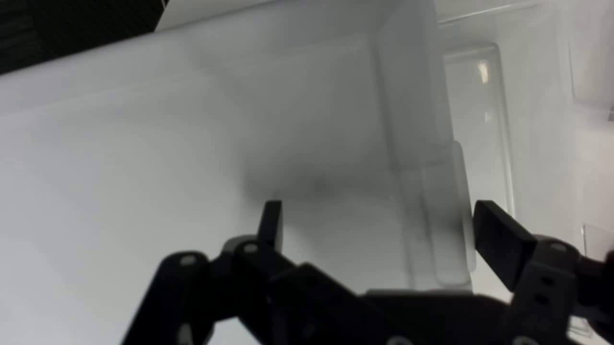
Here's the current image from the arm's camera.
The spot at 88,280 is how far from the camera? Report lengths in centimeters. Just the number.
19.5
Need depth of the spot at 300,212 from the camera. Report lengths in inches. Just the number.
6.5
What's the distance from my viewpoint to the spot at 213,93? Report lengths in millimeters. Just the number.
160
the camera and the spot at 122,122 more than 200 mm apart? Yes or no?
no
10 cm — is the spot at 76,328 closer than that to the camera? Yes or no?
no
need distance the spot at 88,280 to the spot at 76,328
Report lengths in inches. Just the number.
1.4
